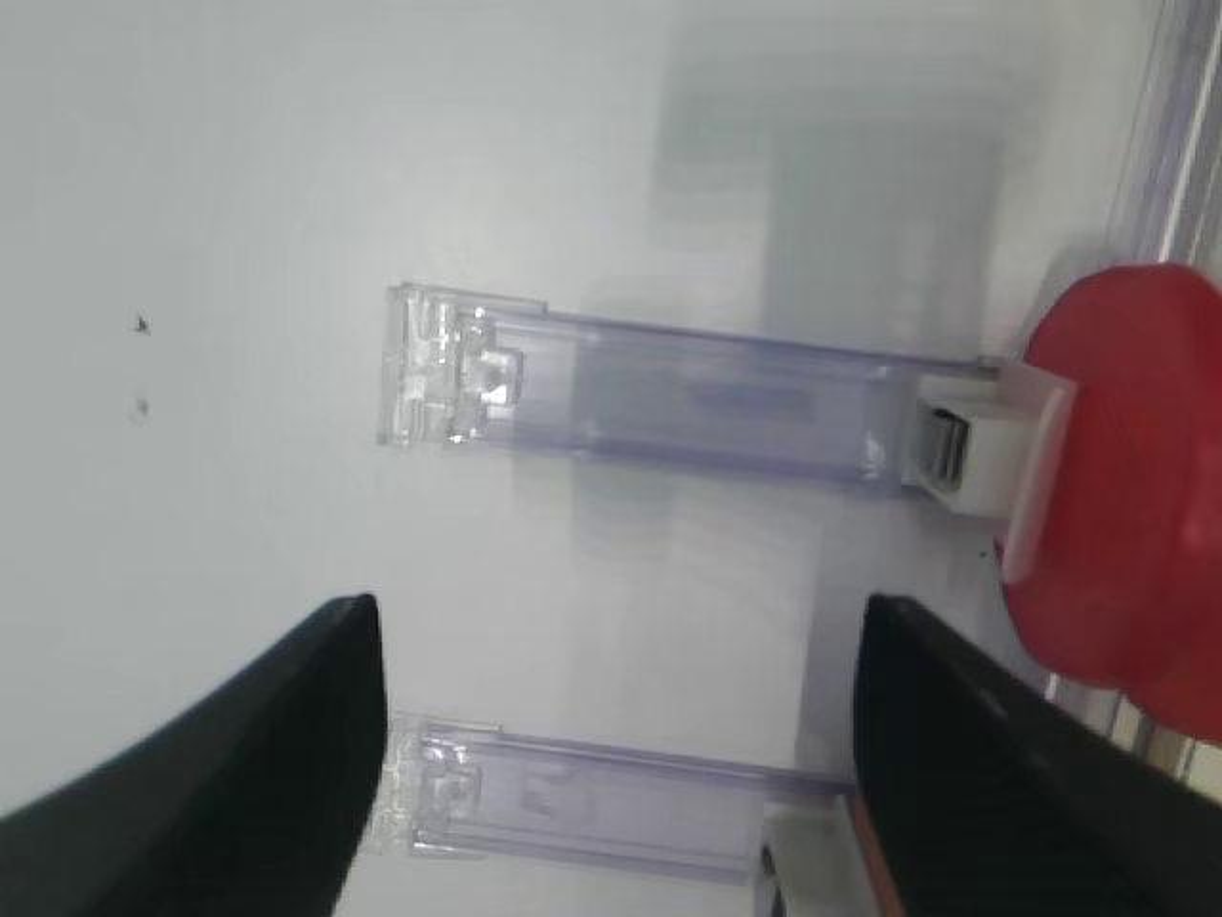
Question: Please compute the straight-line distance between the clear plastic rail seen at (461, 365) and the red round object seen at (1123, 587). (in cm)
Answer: The straight-line distance between the clear plastic rail seen at (461, 365) and the red round object seen at (1123, 587) is 14.8 cm.

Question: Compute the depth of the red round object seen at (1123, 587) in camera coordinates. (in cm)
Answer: Relative to the camera, the red round object seen at (1123, 587) sits at a depth of 16.0 cm.

